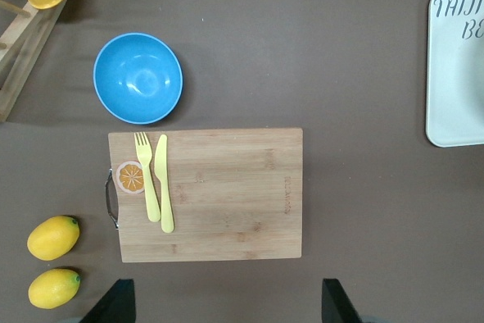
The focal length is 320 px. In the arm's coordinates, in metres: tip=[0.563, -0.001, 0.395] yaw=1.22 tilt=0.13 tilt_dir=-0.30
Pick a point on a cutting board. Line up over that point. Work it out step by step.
Cutting board: pixel (236, 179)
Where the gripper would land: (241, 152)
Gap right in the image: about -0.010 m
Gap up in the image: about -0.045 m
Image right, in the arm's axes = (cos(yaw), sin(yaw)) = (cos(1.22), sin(1.22)) = (0.344, 0.939)
Image up, in the arm's axes = (-sin(yaw), cos(yaw)) = (-0.939, 0.344)
Move = gap right * image right + gap up * image up = -0.010 * (0.344, 0.939) + (-0.045) * (-0.939, 0.344) = (0.039, -0.025) m
Goal = tip + move = (0.563, -0.001) + (0.039, -0.025) = (0.602, -0.026) m
Distance to move = sqrt(0.039^2 + (-0.025)^2) = 0.046 m
Lined up before the move (within 0.02 m)? 0.046 >= 0.02, so no
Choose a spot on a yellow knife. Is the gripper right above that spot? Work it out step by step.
Yellow knife: pixel (160, 162)
Where the gripper would land: (241, 152)
Gap right in the image: about -0.139 m
Gap up in the image: about -0.013 m
Image right, in the arm's axes = (cos(yaw), sin(yaw)) = (cos(1.22), sin(1.22)) = (0.344, 0.939)
Image up, in the arm's axes = (-sin(yaw), cos(yaw)) = (-0.939, 0.344)
Move = gap right * image right + gap up * image up = -0.139 * (0.344, 0.939) + (-0.013) * (-0.939, 0.344) = (-0.036, -0.135) m
Goal = tip + move = (0.563, -0.001) + (-0.036, -0.135) = (0.527, -0.136) m
Distance to move = sqrt((-0.036)^2 + (-0.135)^2) = 0.140 m
Lined up (within 0.02 m)? 0.140 >= 0.02, so no
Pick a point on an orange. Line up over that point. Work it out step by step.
Orange: pixel (128, 175)
Where the gripper would land: (241, 152)
Gap right in the image: about -0.195 m
Gap up in the image: about -0.033 m
Image right, in the arm's axes = (cos(yaw), sin(yaw)) = (cos(1.22), sin(1.22)) = (0.344, 0.939)
Image up, in the arm's axes = (-sin(yaw), cos(yaw)) = (-0.939, 0.344)
Move = gap right * image right + gap up * image up = -0.195 * (0.344, 0.939) + (-0.033) * (-0.939, 0.344) = (-0.036, -0.194) m
Goal = tip + move = (0.563, -0.001) + (-0.036, -0.194) = (0.527, -0.195) m
Distance to move = sqrt((-0.036)^2 + (-0.194)^2) = 0.197 m
Lined up before the move (within 0.02 m)? 0.197 >= 0.02, so no
